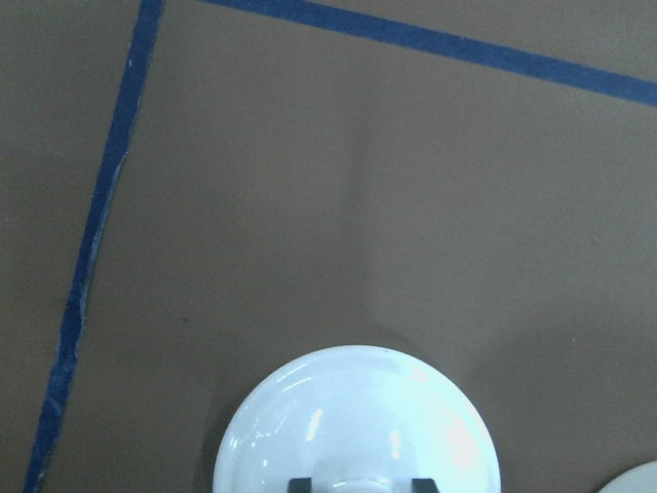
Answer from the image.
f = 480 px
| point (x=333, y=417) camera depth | 0.178 m |
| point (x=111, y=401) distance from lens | 0.193 m |
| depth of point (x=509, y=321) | 0.193 m |
